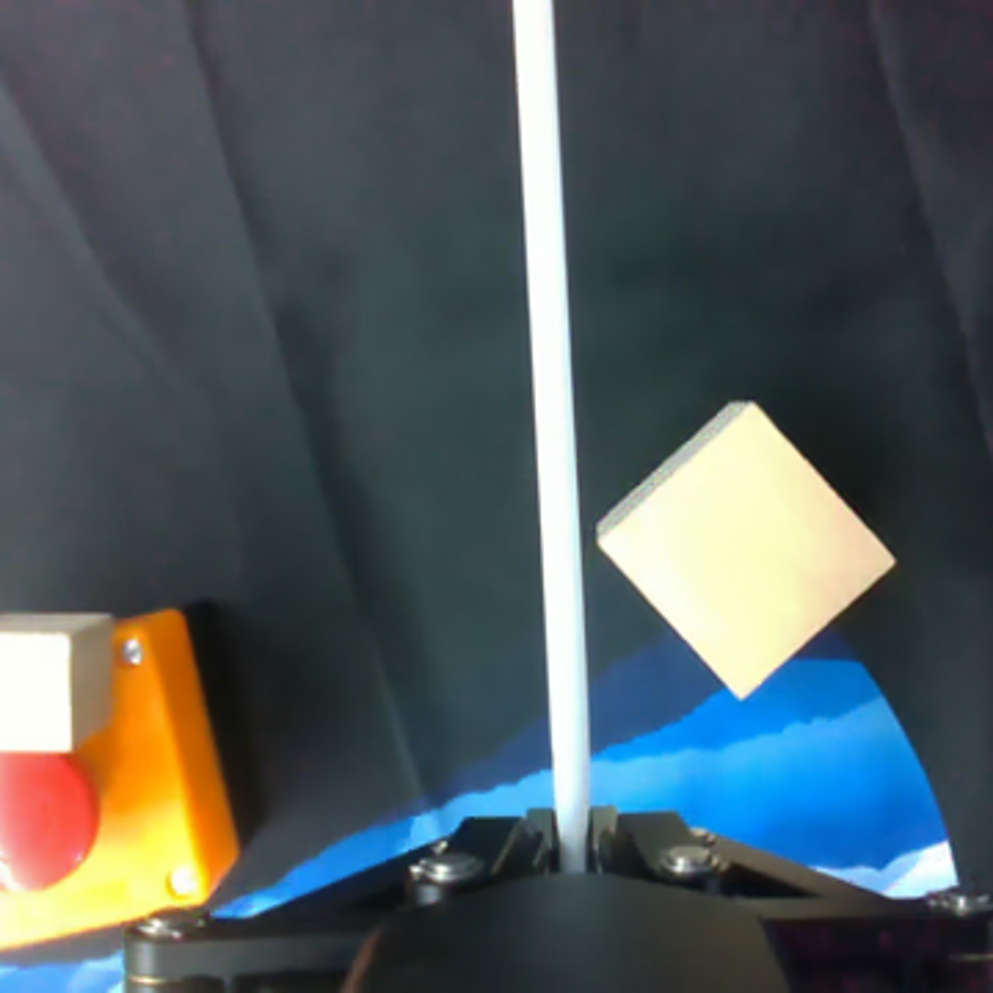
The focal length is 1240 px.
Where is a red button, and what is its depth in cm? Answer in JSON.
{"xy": [17, 804], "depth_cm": 31.7}
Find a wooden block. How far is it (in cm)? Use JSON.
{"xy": [746, 553], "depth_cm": 34.4}
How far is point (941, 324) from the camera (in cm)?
39.9
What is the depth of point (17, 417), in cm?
39.7
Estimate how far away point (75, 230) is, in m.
0.394
